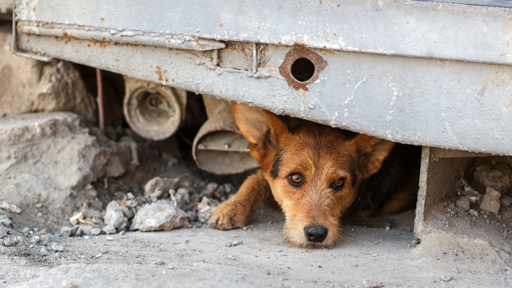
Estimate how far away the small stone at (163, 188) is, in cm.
465.6
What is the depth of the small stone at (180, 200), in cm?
460.5
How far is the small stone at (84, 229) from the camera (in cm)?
405.5
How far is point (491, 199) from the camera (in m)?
3.920
